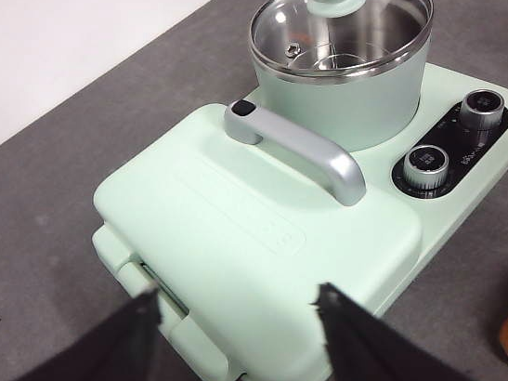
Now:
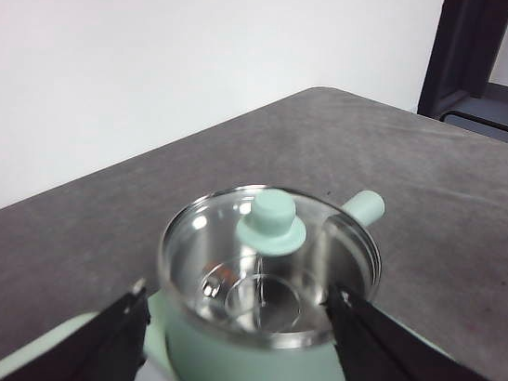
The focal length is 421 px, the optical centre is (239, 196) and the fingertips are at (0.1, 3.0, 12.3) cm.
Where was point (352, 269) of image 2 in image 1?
[406, 22]
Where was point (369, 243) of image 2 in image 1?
out of view
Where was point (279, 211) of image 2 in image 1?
out of view
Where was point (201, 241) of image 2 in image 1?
[285, 33]
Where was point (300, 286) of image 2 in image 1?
[368, 56]
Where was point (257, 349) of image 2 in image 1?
[337, 82]
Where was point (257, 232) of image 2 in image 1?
[325, 3]
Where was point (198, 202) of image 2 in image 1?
out of view
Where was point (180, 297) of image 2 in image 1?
[275, 64]
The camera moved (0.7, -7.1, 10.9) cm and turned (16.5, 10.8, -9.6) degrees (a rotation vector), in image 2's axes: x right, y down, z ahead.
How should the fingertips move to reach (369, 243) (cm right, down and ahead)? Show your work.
Same point in image 1: out of view, so can't triangulate
Depth ≈ 31.8 cm
Right of the camera = (x - centre x) * depth / focal length = (369 - 239) * 31.8 / 421 = 9.8 cm
Down from the camera = (y - centre y) * depth / focal length = (243 - 196) * 31.8 / 421 = 3.6 cm
Offset = (right, down, depth) - fingertips = (9.8, 3.6, 31.8) - (0.1, 3.0, 12.3) = (9.7, 0.6, 19.5) cm
Would closing now pinch that exact spot? no
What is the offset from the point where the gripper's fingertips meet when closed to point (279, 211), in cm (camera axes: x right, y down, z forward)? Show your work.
Same point in image 1: out of view, so can't triangulate
Depth ≈ 28.2 cm
Right of the camera = (x - centre x) * depth / focal length = (279 - 239) * 28.2 / 421 = 2.7 cm
Down from the camera = (y - centre y) * depth / focal length = (211 - 196) * 28.2 / 421 = 1.0 cm
Offset = (right, down, depth) - fingertips = (2.7, 1.0, 28.2) - (0.1, 3.0, 12.3) = (2.6, -2.0, 15.9) cm
Would closing now pinch that exact spot? no
